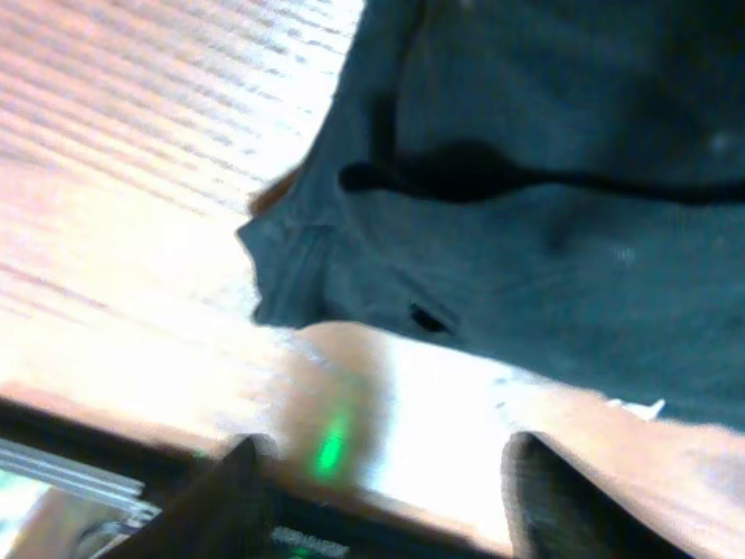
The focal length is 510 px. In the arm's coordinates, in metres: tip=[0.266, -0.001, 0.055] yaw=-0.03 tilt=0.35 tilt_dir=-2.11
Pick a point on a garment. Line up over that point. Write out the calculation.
Garment: pixel (581, 207)
Where the gripper would land: (429, 236)
Offset right in the picture ≈ 0.033 m
Offset up in the picture ≈ 0.027 m
Picture right, in the arm's axes = (cos(yaw), sin(yaw)) = (cos(-0.03), sin(-0.03)) = (1.000, -0.030)
Picture up, in the arm's axes = (-sin(yaw), cos(yaw)) = (0.030, 1.000)
Move = offset right × picture right + offset up × picture up = 0.033 × (1.000, -0.030) + 0.027 × (0.030, 1.000) = (0.034, 0.026) m
Target = tip + move = (0.266, -0.001) + (0.034, 0.026) = (0.300, 0.025) m
Length of the move = √(0.034² + 0.026²) = 0.043 m
Lined up already (within 0.02 m)? 0.043 ≥ 0.02, so no
